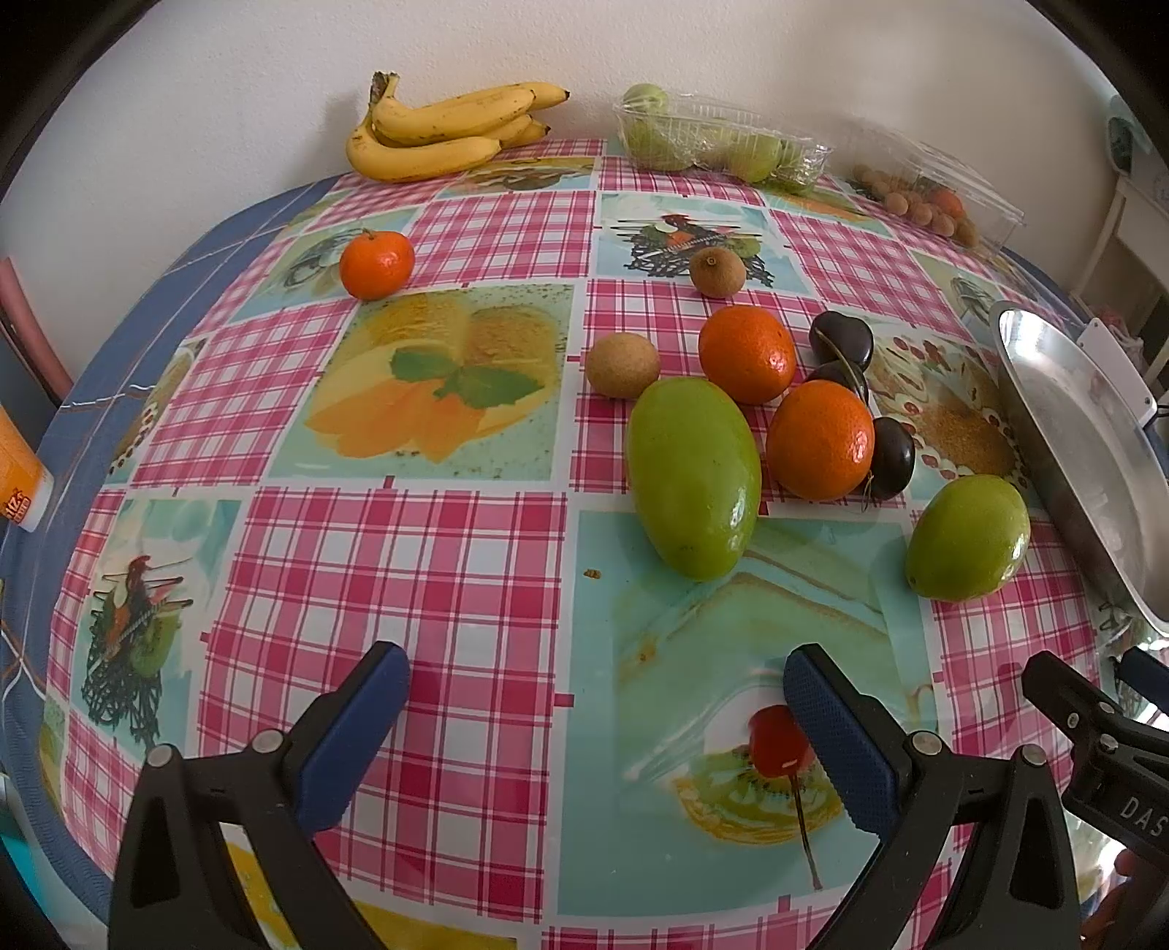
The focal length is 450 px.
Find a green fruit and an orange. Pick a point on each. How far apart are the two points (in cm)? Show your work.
Green fruit: pixel (692, 457), depth ~ 10.4 cm
Orange: pixel (744, 344), depth ~ 13.2 cm
Difference in the image plane ~ 4.8 cm
Depth difference = 13.2 - 10.4 = 2.8 cm
Distance = sqrt(difference in the image plane**2 + depth difference**2) = sqrt(4.8**2 + 2.8**2) = 5.6 cm
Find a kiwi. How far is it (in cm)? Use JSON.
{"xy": [716, 268], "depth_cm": 16.8}
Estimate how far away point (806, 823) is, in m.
0.085
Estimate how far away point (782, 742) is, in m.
0.097
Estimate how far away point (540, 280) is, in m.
0.194
